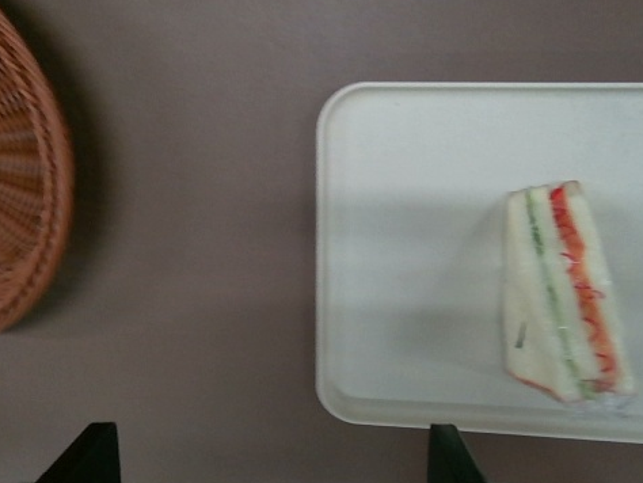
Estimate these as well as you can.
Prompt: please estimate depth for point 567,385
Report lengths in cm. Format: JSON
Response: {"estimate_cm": 29.5}

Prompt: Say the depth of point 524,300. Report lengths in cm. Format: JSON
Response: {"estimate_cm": 34.0}

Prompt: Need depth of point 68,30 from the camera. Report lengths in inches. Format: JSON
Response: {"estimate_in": 14.9}

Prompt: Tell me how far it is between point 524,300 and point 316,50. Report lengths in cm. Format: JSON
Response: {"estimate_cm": 21.6}

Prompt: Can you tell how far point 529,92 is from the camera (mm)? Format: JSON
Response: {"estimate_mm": 353}

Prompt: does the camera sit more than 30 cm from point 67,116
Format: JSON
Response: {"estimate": true}

